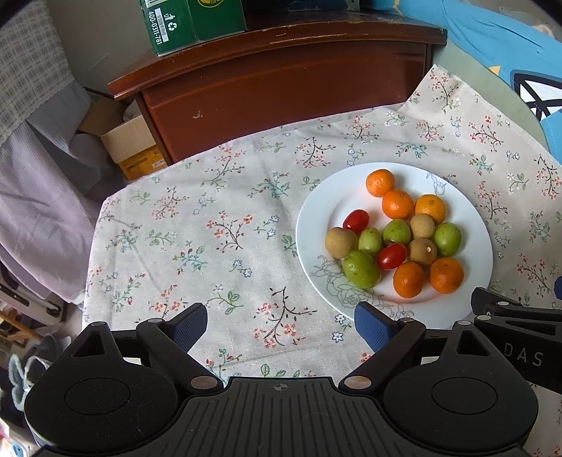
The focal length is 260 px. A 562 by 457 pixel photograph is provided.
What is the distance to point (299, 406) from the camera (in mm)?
53

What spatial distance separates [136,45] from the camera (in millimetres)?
466

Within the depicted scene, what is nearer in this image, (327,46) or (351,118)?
(327,46)

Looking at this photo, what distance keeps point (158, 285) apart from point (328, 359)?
18.4 cm

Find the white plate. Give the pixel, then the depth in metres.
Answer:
(316, 225), 0.256 metres

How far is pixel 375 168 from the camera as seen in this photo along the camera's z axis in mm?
290

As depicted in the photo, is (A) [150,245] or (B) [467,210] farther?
(A) [150,245]

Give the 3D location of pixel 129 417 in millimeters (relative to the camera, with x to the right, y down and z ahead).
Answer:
(-34, 39, 42)

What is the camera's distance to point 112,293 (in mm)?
255

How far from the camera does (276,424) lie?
1.83 inches

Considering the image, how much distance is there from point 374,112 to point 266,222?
10.41 inches

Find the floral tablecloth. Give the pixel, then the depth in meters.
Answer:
(211, 225), 0.292 meters

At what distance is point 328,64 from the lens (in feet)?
0.975

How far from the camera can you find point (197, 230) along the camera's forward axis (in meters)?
0.290

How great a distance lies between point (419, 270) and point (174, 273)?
0.236 meters

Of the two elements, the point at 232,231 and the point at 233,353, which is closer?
the point at 233,353

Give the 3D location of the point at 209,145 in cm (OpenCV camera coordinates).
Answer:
(-10.7, -14.4, 35.8)

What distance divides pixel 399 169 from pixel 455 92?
188mm

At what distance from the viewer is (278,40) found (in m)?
0.245
